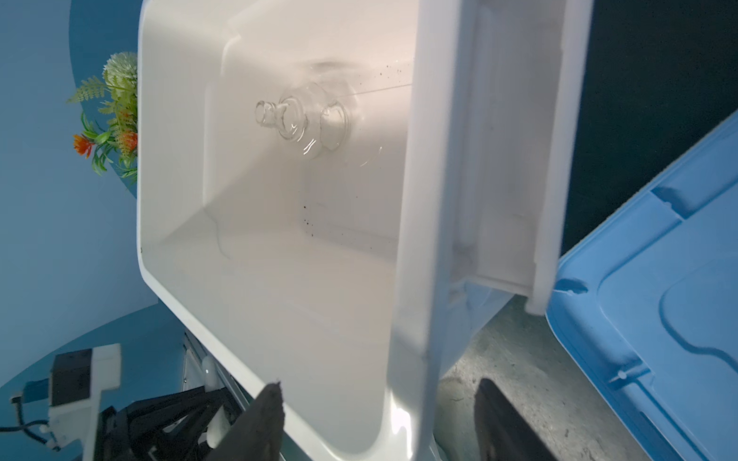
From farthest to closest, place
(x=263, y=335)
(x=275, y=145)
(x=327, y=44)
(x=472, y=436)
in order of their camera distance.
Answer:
(x=275, y=145) > (x=327, y=44) > (x=472, y=436) > (x=263, y=335)

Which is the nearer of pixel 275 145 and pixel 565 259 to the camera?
pixel 565 259

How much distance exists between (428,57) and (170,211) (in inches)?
12.11

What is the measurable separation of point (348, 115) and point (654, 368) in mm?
304

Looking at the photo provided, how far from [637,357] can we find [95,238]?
2.459 ft

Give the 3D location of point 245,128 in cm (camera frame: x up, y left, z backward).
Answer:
(10.2, 13.1, -33.3)

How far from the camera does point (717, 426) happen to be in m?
0.166

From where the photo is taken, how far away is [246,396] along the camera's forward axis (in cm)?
54.8

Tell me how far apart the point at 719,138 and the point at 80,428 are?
0.468m

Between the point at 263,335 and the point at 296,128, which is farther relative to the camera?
the point at 296,128

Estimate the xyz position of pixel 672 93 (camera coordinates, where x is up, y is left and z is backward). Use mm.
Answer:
(71, -168, -170)

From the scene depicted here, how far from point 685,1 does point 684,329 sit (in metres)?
0.166

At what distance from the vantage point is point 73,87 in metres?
0.484

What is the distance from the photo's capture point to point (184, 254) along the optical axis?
30.3 centimetres

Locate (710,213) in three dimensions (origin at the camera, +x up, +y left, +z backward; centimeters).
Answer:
(0.8, -17.5, -16.0)

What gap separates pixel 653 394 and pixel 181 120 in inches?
15.82

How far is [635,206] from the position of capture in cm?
17.7

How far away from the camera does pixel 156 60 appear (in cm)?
27.2

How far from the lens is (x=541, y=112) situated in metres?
0.087

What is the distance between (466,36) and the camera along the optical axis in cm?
7.5

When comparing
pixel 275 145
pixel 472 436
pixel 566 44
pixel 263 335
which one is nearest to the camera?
pixel 566 44

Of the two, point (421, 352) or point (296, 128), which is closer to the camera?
point (421, 352)

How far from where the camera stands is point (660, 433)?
0.182 meters
